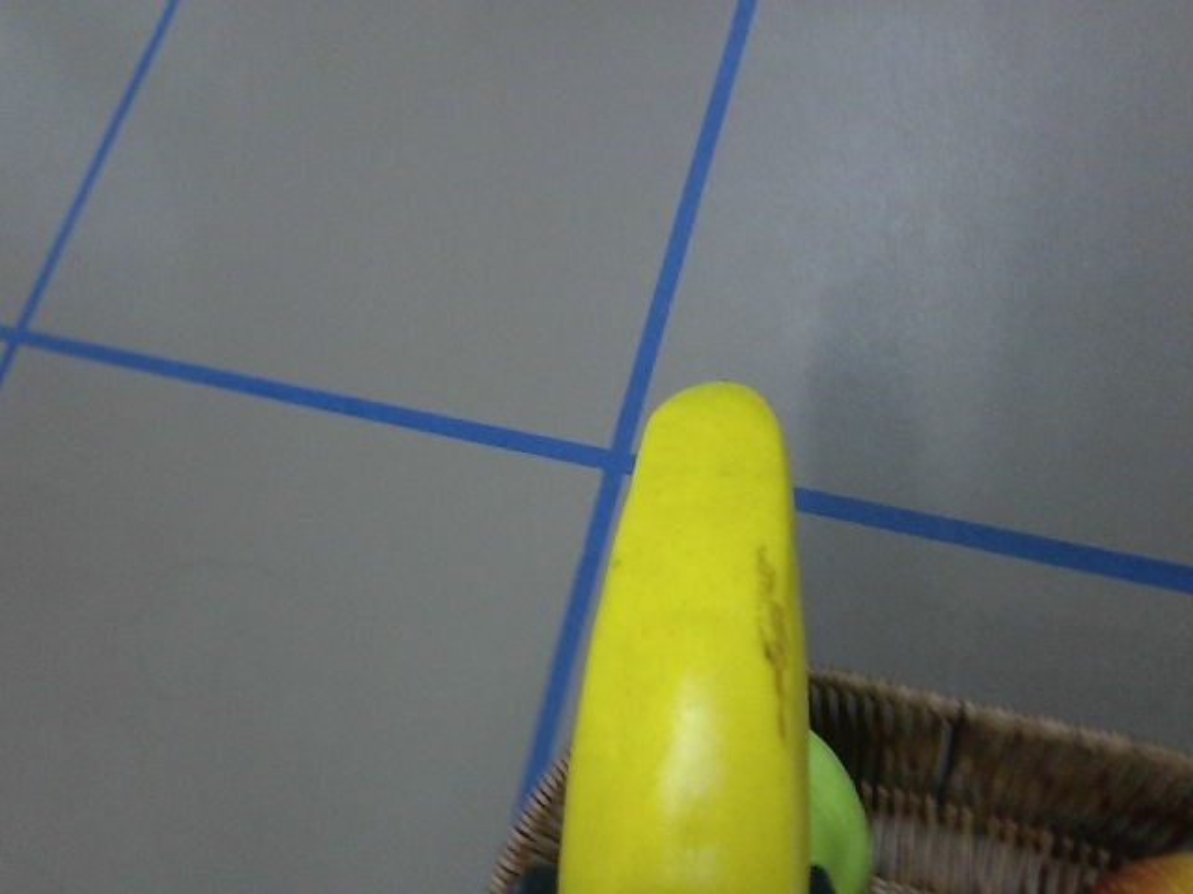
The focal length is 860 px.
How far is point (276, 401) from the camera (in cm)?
44.7
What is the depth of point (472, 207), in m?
0.450
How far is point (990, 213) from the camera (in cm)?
37.2
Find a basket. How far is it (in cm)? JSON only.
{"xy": [988, 792], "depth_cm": 29.2}
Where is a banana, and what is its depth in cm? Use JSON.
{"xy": [688, 654], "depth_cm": 14.1}
